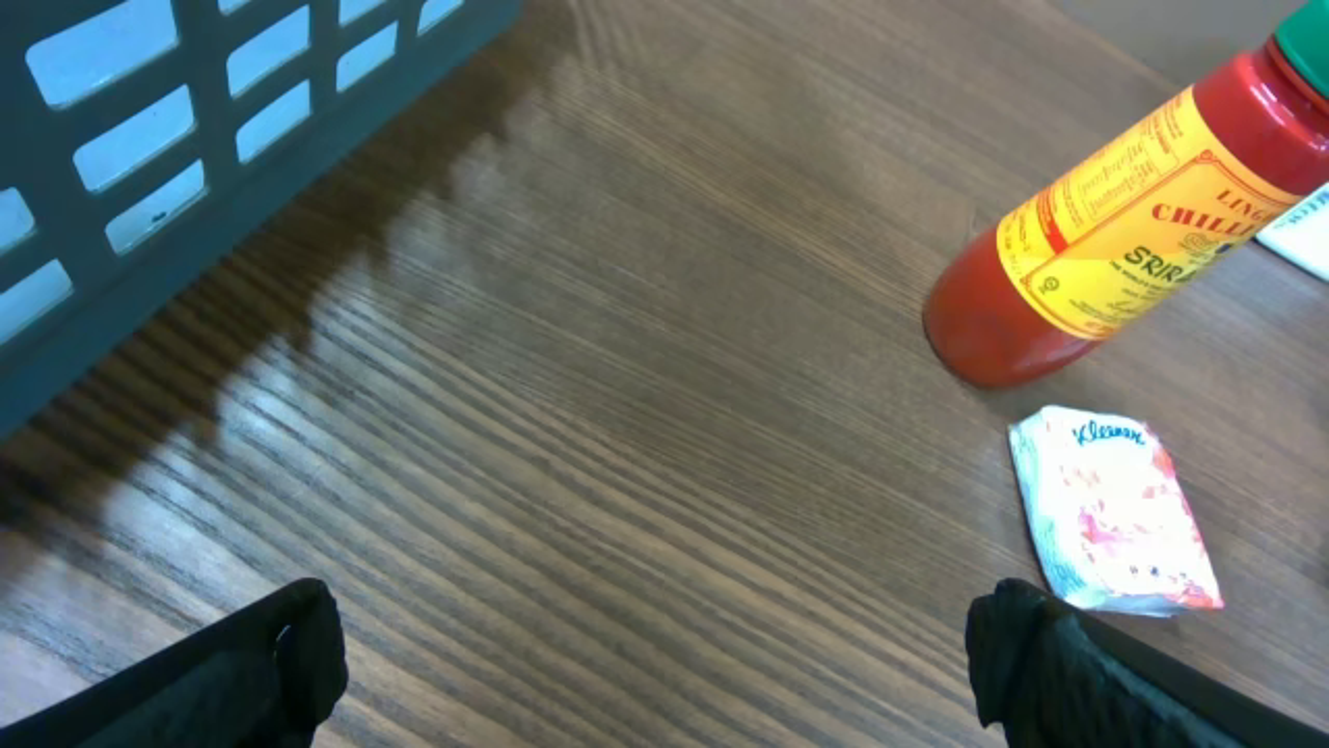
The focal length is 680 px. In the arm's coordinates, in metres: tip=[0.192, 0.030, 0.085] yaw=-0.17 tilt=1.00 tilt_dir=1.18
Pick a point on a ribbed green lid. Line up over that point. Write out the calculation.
Ribbed green lid: at (1294, 40)
Going straight down, the gripper lands at: (537, 678)
Offset right in the picture ~ 0.161 m
Offset up in the picture ~ 0.148 m
Picture right, in the arm's axes = (cos(yaw), sin(yaw)) = (cos(-0.17), sin(-0.17)) = (0.986, -0.169)
Picture up, in the arm's axes = (-sin(yaw), cos(yaw)) = (0.169, 0.986)
Move = offset right * picture right + offset up * picture up = 0.161 * (0.986, -0.169) + 0.148 * (0.169, 0.986) = (0.184, 0.119) m
Target = tip + move = (0.192, 0.030) + (0.184, 0.119) = (0.376, 0.149) m
Length of the move = sqrt(0.184**2 + 0.119**2) = 0.219 m
Lined up to begin with (within 0.02 m)? 0.219 >= 0.02, so no
